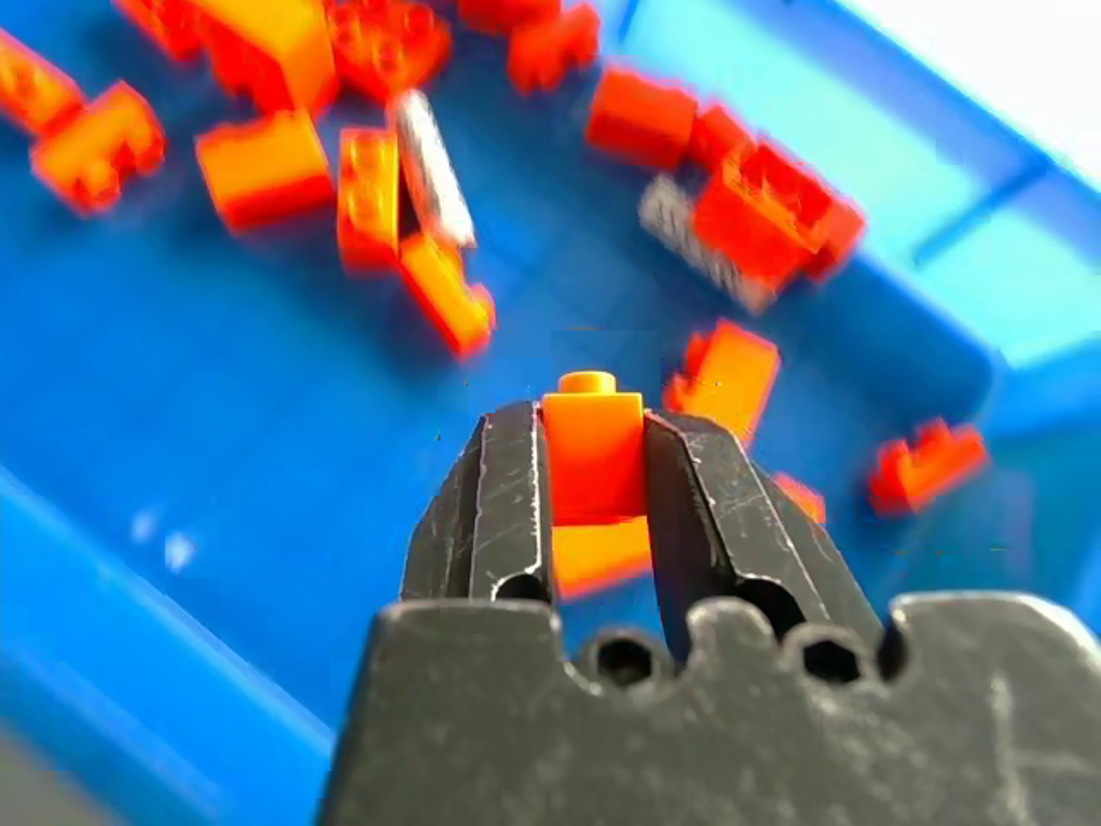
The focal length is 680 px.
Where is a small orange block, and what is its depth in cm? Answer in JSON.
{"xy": [265, 167], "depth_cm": 18.0}
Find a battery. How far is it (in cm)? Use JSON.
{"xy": [437, 198], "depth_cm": 19.0}
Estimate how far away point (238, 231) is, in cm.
19.1
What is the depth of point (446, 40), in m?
0.214
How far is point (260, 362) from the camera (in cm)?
18.4
